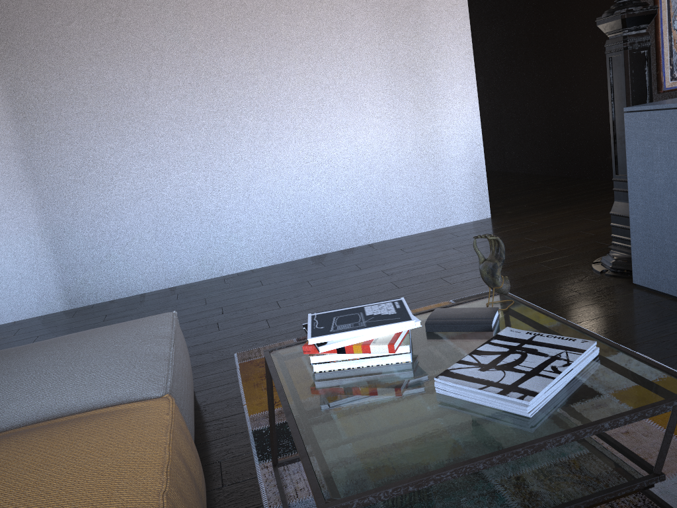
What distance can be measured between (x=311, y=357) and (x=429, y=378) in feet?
0.99

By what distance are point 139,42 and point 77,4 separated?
44 centimetres

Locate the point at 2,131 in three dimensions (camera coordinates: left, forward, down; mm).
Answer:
(2253, 3936, -844)

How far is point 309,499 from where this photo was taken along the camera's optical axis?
162cm

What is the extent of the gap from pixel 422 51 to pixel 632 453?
3.84 meters

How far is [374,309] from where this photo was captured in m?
1.55

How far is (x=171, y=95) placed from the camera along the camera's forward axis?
13.6 feet

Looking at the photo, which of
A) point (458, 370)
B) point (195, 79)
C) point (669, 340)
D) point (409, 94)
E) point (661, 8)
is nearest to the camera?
point (458, 370)

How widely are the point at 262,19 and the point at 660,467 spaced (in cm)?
389

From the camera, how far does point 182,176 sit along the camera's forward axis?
4265 millimetres

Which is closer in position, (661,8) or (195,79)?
(195,79)

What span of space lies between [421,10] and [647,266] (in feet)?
8.94

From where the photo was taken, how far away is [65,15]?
12.8 ft

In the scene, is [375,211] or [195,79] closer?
[195,79]

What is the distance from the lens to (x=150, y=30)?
13.2ft

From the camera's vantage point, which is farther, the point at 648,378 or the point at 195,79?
the point at 195,79

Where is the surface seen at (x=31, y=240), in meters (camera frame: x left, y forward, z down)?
(2.15, 4.10, -0.12)

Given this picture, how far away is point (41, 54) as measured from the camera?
390 centimetres

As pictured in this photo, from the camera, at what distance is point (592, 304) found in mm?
2675

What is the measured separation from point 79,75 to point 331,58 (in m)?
1.77

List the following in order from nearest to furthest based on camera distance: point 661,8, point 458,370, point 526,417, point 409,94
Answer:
point 526,417
point 458,370
point 409,94
point 661,8

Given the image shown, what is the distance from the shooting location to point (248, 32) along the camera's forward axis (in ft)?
13.8

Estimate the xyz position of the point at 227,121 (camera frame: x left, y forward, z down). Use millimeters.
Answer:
(811, 4269, -993)
